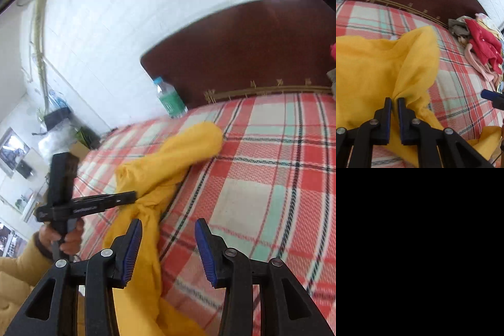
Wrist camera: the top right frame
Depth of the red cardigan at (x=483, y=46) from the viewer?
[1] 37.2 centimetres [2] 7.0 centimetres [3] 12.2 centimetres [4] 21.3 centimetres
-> [1] 37.2 centimetres
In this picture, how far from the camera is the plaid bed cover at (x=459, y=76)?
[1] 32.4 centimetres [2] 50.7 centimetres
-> [1] 32.4 centimetres
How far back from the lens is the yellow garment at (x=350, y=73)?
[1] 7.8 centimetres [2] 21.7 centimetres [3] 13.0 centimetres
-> [3] 13.0 centimetres
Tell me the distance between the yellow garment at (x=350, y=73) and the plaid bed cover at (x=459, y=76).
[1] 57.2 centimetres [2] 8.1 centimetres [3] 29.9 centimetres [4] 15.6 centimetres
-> [3] 29.9 centimetres
